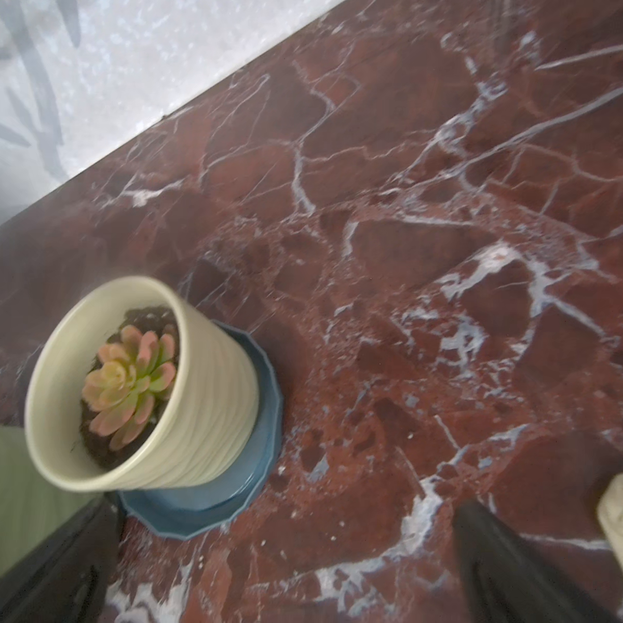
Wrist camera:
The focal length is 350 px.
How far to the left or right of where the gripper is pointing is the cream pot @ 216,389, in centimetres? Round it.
4 centimetres left
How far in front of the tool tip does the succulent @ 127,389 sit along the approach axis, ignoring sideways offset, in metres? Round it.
roughly 0.08 metres
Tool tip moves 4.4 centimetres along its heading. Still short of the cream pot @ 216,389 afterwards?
yes
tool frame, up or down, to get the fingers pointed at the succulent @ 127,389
down
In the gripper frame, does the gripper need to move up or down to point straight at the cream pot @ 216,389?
down
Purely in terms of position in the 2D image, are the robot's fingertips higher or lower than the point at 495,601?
higher
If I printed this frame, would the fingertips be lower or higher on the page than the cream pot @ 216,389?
lower
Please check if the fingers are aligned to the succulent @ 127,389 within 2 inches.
no
